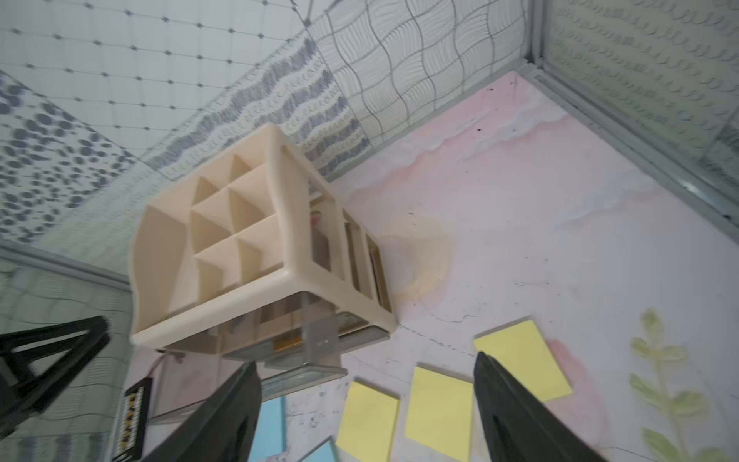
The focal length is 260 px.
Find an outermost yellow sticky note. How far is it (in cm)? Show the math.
Pixel: (370, 408)
Edge pixels: (342, 417), (394, 430)
Size in the image = sqrt((394 - 342)^2 + (430 - 417)^2) = 54 px
Actual size: about 7.7 cm
Depth = focal length * actual size / size in the image = 260 * 7.7 / 54 = 37.1 cm
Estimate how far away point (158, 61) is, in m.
0.42
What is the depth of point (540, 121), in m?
0.46
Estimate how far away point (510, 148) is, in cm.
46.1
